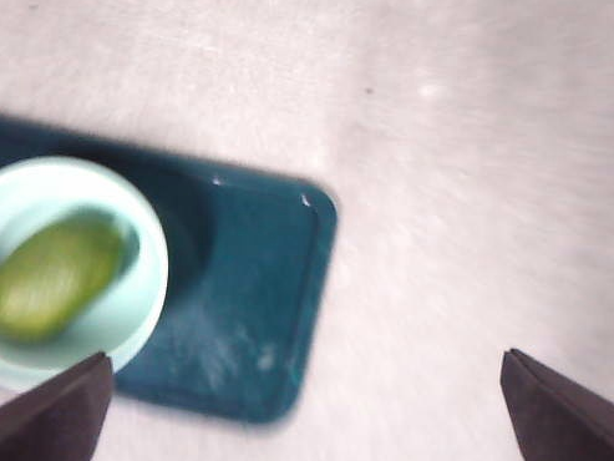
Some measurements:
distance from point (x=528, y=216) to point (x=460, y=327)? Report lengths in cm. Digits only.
8.8

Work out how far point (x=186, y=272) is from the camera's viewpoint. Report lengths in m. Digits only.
0.357

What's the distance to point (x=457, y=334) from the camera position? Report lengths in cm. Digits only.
37.1

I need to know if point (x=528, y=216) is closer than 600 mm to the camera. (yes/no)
yes

